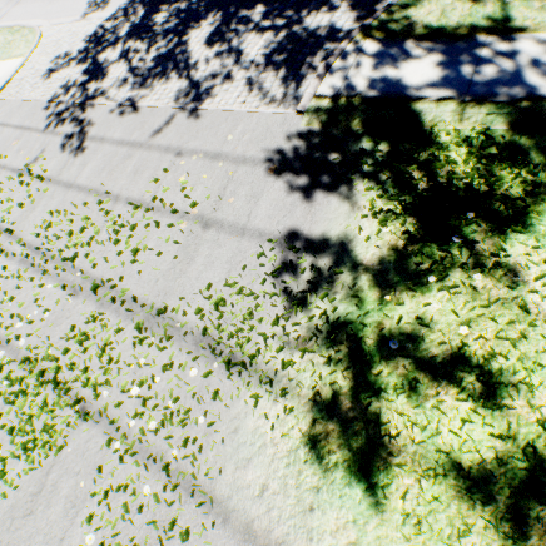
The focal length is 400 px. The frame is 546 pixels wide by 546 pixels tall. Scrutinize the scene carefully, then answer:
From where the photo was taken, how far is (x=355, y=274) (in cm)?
433

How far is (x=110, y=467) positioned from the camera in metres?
4.27

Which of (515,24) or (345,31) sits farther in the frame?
(345,31)

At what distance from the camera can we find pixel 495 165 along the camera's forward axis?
432cm

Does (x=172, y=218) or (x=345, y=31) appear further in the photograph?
(x=345, y=31)

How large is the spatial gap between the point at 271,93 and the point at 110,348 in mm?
4582

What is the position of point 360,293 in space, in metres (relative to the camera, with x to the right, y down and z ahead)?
(0.90, 0.20, 4.20)

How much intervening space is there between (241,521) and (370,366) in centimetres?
174

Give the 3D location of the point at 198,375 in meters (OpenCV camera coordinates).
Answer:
(-0.81, 1.09, 4.42)

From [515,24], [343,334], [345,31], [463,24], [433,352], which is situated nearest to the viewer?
[433,352]

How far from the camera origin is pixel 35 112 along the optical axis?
9425 millimetres

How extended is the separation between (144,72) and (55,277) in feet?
16.4

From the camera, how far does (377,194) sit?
4643 mm

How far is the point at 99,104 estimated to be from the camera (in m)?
8.41

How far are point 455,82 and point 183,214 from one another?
4.04m

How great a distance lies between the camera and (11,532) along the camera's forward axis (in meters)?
4.31

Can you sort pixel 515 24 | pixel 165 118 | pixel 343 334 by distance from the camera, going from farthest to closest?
1. pixel 165 118
2. pixel 515 24
3. pixel 343 334

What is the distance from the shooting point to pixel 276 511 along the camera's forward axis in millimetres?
3538

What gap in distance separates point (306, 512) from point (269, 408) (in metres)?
0.90

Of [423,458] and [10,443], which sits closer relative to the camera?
[423,458]

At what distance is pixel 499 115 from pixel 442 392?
10.6ft

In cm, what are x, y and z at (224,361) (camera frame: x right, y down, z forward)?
(-52, 93, 437)

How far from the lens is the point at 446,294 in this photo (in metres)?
3.89
